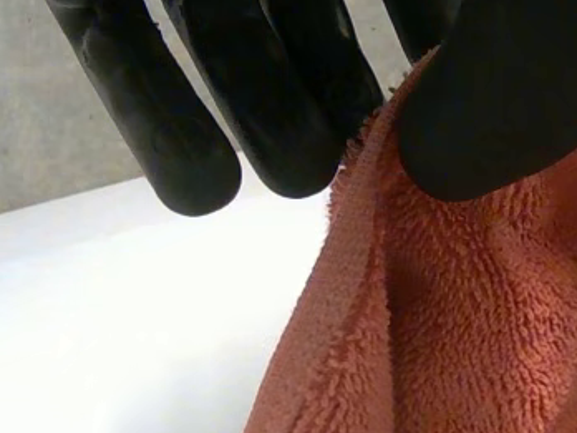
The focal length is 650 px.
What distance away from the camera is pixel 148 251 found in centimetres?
46.2

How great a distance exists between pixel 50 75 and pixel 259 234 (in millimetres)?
309

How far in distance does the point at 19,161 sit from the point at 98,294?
0.29 m

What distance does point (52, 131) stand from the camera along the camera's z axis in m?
0.64

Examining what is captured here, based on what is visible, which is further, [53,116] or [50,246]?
[53,116]

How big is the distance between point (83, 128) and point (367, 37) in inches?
11.42

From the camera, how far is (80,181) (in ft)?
2.18

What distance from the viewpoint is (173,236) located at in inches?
18.83

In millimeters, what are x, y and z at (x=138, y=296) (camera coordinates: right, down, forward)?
(-87, 47, 396)

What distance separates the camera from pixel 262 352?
0.30m

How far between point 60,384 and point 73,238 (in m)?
0.23

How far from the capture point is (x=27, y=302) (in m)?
0.43

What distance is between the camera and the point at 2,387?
0.34 metres

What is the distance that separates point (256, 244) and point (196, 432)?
0.18 metres

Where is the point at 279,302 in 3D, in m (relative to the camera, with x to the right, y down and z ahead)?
(-0.004, 0.044, 0.340)

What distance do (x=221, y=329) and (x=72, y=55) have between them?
0.39 metres

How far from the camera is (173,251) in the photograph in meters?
0.45

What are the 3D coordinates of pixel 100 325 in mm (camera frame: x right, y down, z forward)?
(-102, 60, 372)

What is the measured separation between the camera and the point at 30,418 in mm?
303
